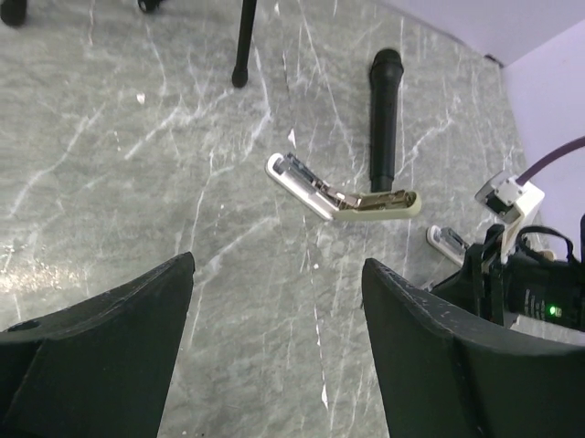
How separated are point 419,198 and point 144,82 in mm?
304

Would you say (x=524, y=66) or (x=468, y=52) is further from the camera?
(x=524, y=66)

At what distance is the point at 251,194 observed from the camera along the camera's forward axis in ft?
1.297

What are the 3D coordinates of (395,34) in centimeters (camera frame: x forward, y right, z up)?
(62.7, 18.4, 33.1)

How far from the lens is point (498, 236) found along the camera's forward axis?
0.347 metres

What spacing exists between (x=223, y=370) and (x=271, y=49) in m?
0.388

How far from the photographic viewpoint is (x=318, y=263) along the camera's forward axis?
0.418 metres

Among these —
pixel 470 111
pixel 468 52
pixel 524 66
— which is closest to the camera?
pixel 470 111

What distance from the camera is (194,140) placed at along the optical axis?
0.377 meters

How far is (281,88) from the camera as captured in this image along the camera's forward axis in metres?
0.459

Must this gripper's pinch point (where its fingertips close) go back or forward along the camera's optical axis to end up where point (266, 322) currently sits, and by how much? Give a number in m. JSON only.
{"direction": "forward", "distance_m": 0.217}

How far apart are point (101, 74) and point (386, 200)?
1.020 feet

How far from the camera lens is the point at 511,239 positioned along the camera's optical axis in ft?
1.078

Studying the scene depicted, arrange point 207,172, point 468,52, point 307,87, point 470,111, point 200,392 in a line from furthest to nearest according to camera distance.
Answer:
point 468,52
point 470,111
point 307,87
point 207,172
point 200,392

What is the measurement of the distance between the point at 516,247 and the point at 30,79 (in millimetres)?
474

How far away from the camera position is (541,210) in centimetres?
76.1

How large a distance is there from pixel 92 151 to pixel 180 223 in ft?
0.330

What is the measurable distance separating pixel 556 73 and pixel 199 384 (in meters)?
0.914

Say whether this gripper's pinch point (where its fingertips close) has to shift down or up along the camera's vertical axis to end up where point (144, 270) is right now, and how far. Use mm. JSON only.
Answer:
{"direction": "down", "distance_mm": 26}

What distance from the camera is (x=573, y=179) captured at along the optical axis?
72.9 centimetres

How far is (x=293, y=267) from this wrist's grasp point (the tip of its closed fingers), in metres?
0.253

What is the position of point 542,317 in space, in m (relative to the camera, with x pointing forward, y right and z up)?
(0.323, 0.229, -0.087)

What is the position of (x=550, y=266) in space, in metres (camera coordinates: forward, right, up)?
(0.324, 0.237, -0.042)

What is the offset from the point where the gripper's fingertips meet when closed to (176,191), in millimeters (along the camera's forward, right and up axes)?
(204, -107, 48)

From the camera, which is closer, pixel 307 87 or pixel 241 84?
pixel 241 84

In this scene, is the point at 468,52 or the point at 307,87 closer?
the point at 307,87

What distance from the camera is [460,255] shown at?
53.8 cm
